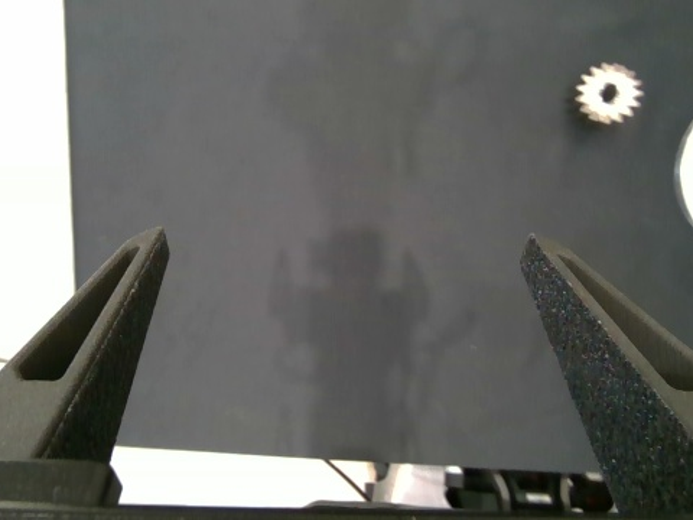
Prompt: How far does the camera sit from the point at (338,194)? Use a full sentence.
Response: The camera depth at the point at (338,194) is 39.6 cm.

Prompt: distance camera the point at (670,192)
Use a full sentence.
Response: The distance from the camera to the point at (670,192) comes out to 39.2 cm.

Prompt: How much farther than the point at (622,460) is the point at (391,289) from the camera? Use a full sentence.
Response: How much farther the point at (391,289) is than the point at (622,460) from the camera: 31.3 cm.

